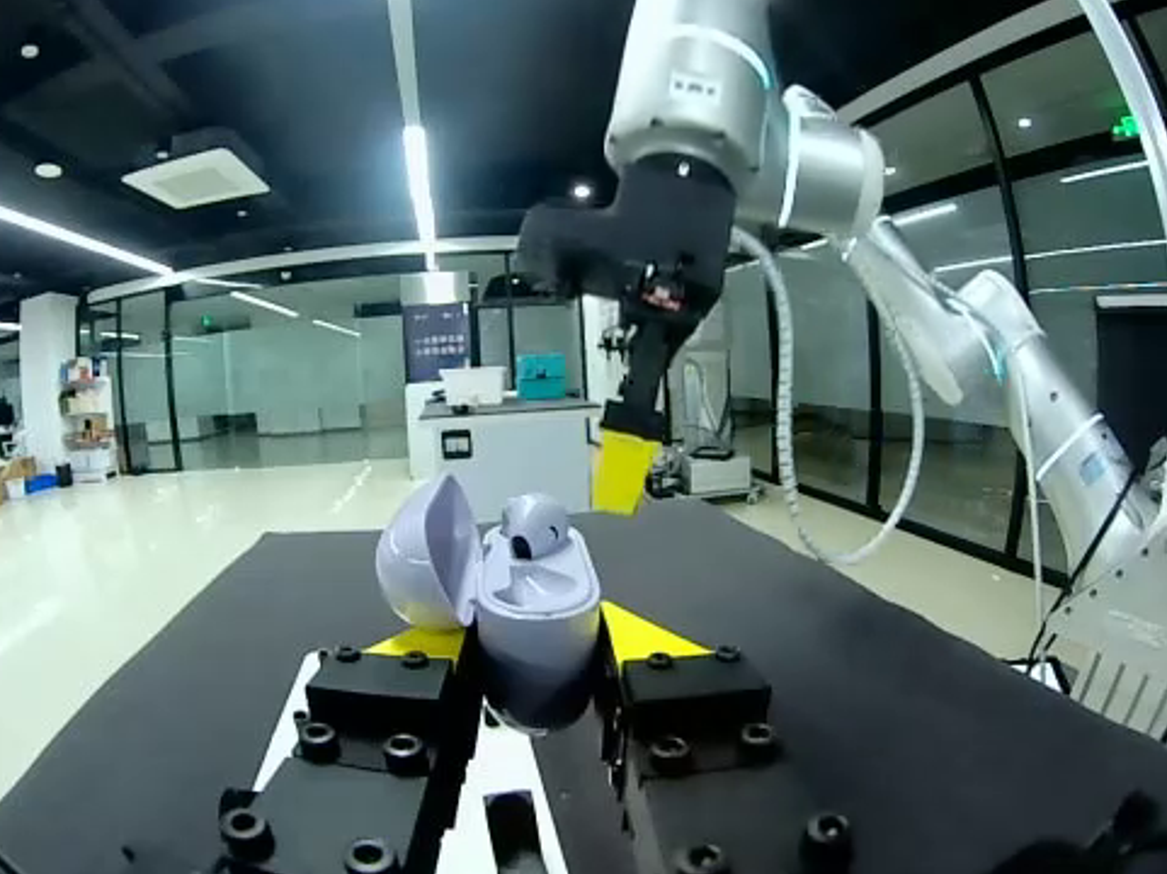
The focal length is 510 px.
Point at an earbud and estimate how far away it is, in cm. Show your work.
Position in the image: (532, 518)
Endpoints: (502, 535), (567, 514)
Size in the image = √((567 - 502)² + (535 - 514)²) = 68 px
Physical size ≈ 1.5 cm
Distance = focal length × physical size / size in the image = 510 × 1.5 / 68 = 11.2 cm
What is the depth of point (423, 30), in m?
1.995
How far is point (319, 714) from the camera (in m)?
0.070
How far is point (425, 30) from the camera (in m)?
1.996
